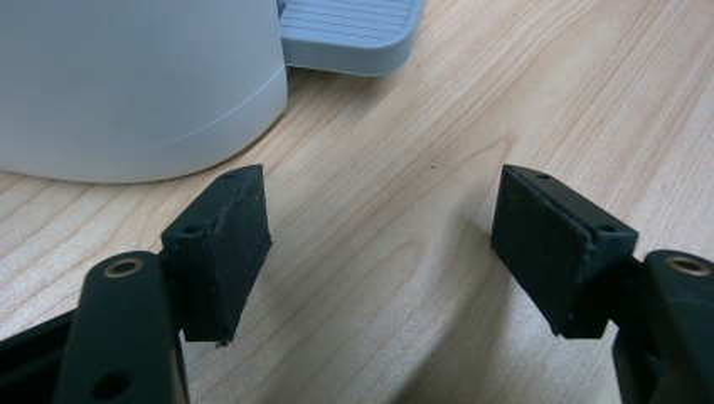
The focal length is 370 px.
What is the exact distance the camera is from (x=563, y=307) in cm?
7.0

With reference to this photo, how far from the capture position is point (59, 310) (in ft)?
0.31

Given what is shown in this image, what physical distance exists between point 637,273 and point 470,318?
0.04 m

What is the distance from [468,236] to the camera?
0.346ft

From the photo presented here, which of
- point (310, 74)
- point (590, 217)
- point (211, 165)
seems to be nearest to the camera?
point (590, 217)

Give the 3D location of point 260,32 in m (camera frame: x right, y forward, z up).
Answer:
(-0.023, 0.087, 0.041)

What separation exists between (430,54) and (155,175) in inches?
4.06

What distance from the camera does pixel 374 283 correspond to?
0.10m

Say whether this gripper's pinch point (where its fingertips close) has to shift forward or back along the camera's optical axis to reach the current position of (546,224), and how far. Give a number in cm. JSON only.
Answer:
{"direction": "back", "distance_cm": 3.3}

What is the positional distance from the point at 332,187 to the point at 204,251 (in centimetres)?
5.2

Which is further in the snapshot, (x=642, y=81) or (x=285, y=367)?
(x=642, y=81)

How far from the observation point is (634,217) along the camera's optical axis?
0.356 ft

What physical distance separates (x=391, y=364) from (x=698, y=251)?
0.09 meters

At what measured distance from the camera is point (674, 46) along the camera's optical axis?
141 millimetres

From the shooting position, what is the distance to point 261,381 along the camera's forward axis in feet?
0.29

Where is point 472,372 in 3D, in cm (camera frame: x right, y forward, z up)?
(2.8, 9.0, -4.2)

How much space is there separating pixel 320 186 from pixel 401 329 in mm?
47

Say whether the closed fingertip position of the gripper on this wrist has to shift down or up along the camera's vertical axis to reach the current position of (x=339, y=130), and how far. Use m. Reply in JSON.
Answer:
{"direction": "up", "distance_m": 0.019}

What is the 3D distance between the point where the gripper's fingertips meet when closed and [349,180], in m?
0.009

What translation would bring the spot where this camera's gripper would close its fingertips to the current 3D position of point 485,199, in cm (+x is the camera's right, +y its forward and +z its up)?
(3.4, 0.3, -0.4)

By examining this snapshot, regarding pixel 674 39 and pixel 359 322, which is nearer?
pixel 359 322

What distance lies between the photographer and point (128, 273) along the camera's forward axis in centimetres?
6.4

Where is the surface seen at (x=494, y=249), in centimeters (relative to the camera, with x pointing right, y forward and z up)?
(3.9, 10.3, -1.4)

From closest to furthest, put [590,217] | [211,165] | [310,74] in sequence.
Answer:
[590,217] → [211,165] → [310,74]

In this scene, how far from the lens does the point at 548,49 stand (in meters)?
0.14

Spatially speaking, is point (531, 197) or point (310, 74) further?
point (310, 74)

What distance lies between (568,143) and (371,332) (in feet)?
0.29
